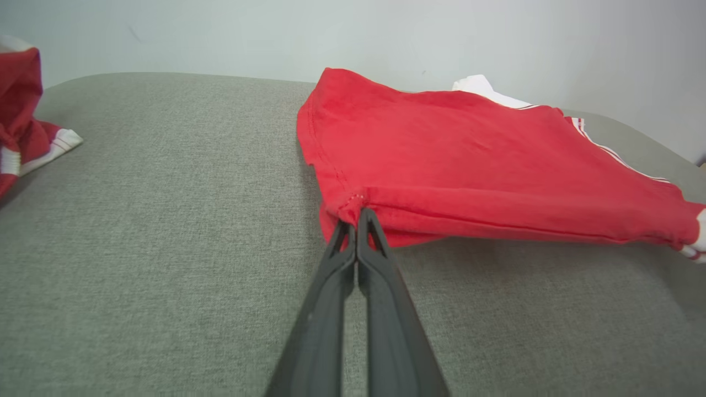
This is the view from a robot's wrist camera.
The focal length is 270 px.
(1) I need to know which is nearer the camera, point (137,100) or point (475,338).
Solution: point (475,338)
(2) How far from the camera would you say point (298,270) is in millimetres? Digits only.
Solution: 164
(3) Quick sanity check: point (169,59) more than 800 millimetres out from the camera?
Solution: Nope.
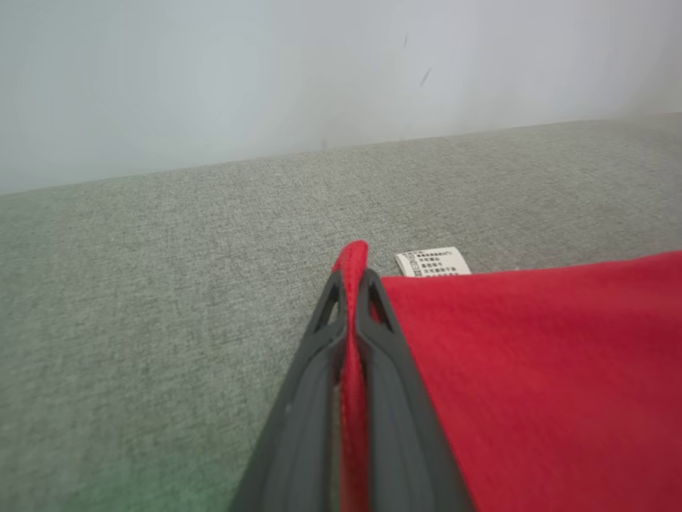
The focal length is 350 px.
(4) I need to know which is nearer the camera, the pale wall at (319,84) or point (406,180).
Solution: point (406,180)
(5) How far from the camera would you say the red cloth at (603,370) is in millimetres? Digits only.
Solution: 91
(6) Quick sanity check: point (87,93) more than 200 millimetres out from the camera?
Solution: Yep.
